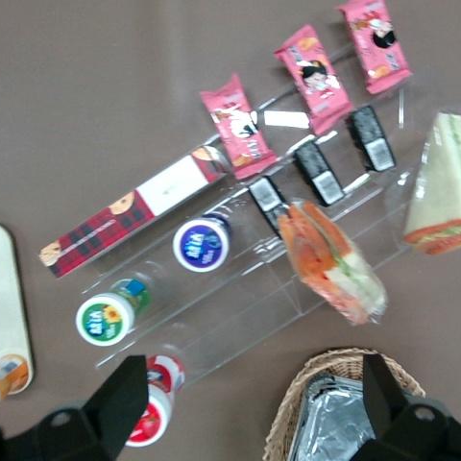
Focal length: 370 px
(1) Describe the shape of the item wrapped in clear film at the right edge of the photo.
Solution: It has a triangular, wedge-like shape.
(2) Tell me the sideways distance I'd have to cover to line up with the sandwich @ column 458, row 187. Reply in plain English.
Solution: Roughly 16.0 cm right for the sandwich @ column 458, row 187.
(3) As seen by the hand camera, should the hand move up or down to line up on the sandwich @ column 458, row 187? Reply in plain English.
Solution: Needs to go up.
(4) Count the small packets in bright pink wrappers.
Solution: There are three bright pink packets.
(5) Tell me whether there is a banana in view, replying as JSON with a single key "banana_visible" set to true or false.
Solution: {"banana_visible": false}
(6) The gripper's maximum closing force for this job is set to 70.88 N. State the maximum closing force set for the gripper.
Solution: The maximum closing force is set to 70.88 N.
